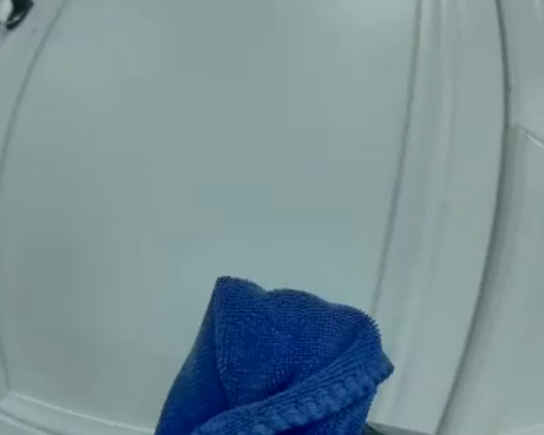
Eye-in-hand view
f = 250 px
Does the camera see the blue cloth at (282, 422) at a greater distance than the spot at (335, 176)?
=> nope
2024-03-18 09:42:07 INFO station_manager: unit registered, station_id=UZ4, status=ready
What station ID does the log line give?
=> UZ4
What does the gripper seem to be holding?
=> A blue cloth
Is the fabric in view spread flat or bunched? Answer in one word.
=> Bunched
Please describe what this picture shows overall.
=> A bunched-up blue cloth with a towel-like texture is at the bottom of the view, in front of a large pale panelled surface. The surface has raised or grooved edges running along its sides, and a small dark object is partly visible in the top left corner.
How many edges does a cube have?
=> 12 edges
